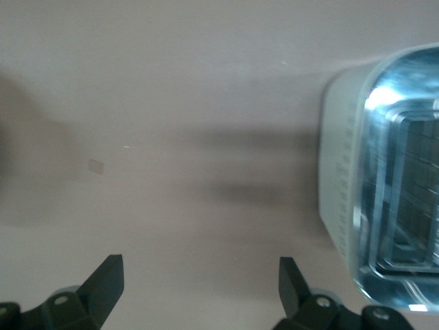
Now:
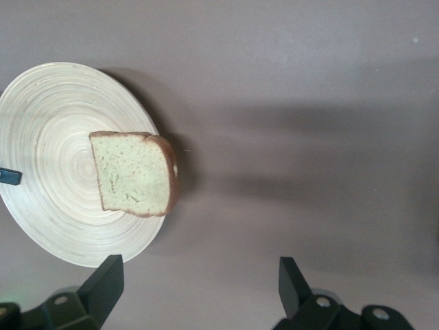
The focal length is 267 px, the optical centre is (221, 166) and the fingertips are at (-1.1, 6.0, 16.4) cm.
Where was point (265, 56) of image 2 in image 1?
[183, 71]
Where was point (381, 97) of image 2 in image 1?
[268, 102]
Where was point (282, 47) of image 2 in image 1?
[195, 65]
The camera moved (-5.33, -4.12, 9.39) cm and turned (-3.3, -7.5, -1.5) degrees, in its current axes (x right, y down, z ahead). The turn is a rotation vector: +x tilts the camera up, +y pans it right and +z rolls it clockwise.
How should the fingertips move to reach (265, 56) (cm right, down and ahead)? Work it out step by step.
Same point in image 1: (183, 71)
Lens distortion: small
With the camera's turn undone = (183, 71) rotated by (3.3, 7.5, 1.5) degrees = (220, 54)
Shift in x = 220 − 265 = -45 px
Pixels from centre = 220 − 221 = -1 px
Depth = (focal length × move right − pixels from centre × move ahead) / shift = (267 × (-5.33) − (-1) × 9.39) / (-45) = (-1423.11 − (-9.39)) / (-45) = -1413.72 / (-45) = 31.4 cm
Right of the camera = (x − centre x) × depth / focal length = (265 − 221) × 31.4 / 267 = 5.2 cm
Down from the camera = (y − centre y) × depth / focal length = (56 − 166) × 31.4 / 267 = -12.9 cm
Offset = (right, down, depth) − fingertips = (5.2, -12.9, 31.4) − (-1.1, 6.0, 16.4) = (6.3, -18.9, 15.0) cm
Would closing now pinch that exact spot? no
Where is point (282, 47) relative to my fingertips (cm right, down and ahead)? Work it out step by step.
Same point in image 1: (195, 65)
Lens distortion: small
With the camera's turn undone = (195, 65) rotated by (3.3, 7.5, 1.5) degrees = (233, 47)
Shift in x = 233 − 282 = -49 px
Pixels from centre = 233 − 221 = 12 px
Depth = (focal length × move right − pixels from centre × move ahead) / shift = (267 × (-5.33) − 12 × 9.39) / (-49) = (-1423.11 − 112.68) / (-49) = -1535.79 / (-49) = 31.3 cm
Right of the camera = (x − centre x) × depth / focal length = (282 − 221) × 31.3 / 267 = 7.2 cm
Down from the camera = (y − centre y) × depth / focal length = (47 − 166) × 31.3 / 267 = -14.0 cm
Offset = (right, down, depth) − fingertips = (7.2, -14.0, 31.3) − (-1.1, 6.0, 16.4) = (8.3, -20.0, 14.9) cm
Would closing now pinch that exact spot? no
